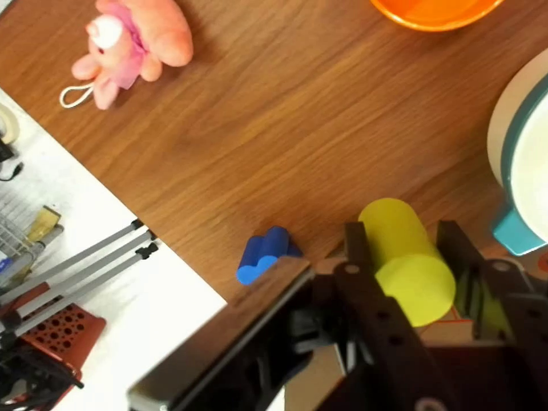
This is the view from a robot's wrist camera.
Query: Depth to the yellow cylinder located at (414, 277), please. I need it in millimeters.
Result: Approximately 128 millimeters.
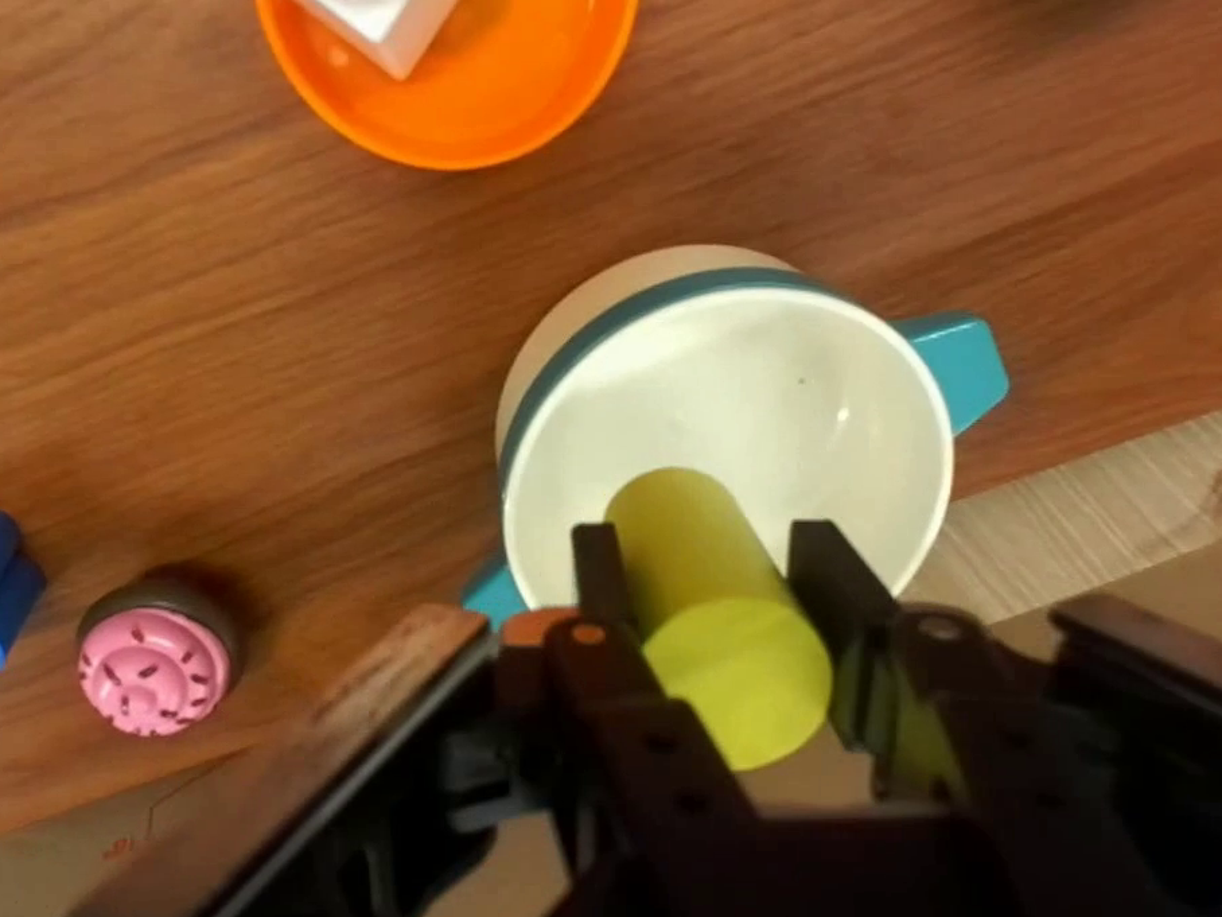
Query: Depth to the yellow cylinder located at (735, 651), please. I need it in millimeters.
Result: Approximately 124 millimeters.
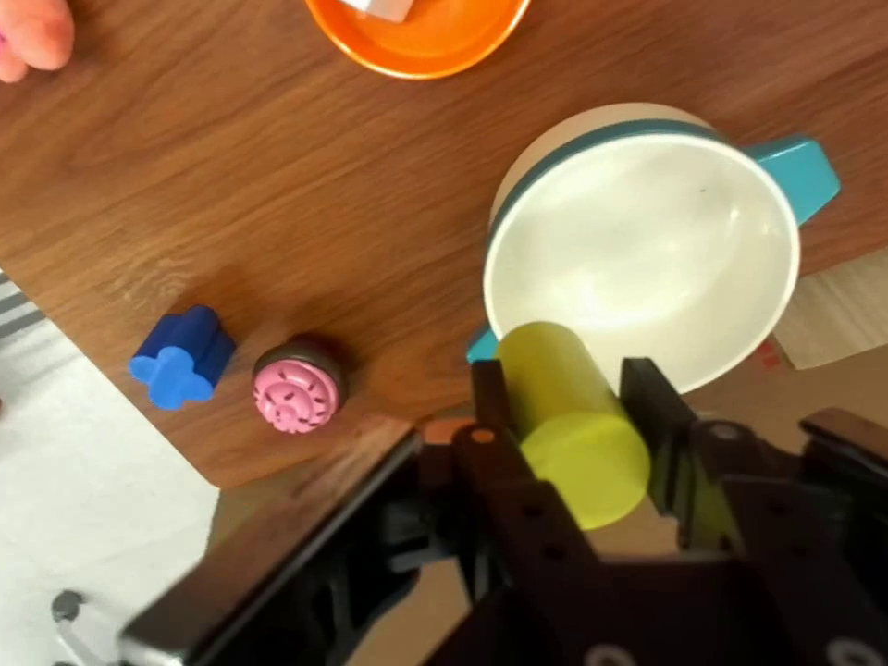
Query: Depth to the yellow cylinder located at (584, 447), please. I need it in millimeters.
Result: Approximately 130 millimeters.
